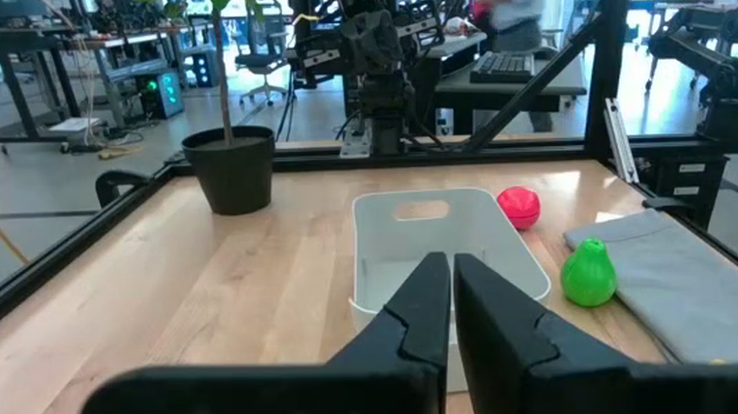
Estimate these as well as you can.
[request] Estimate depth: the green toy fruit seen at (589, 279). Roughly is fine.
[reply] The camera is 15 in from the green toy fruit seen at (589, 279).
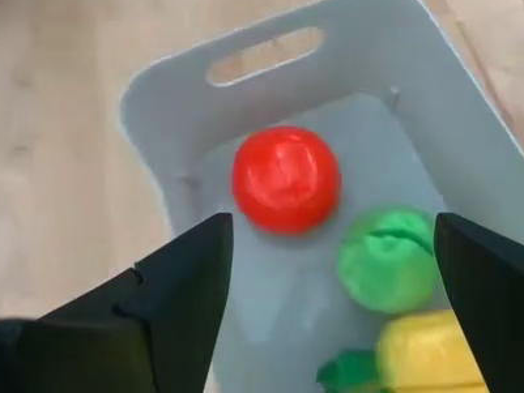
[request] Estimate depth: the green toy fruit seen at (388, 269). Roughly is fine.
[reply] The camera is 7 in from the green toy fruit seen at (388, 269).
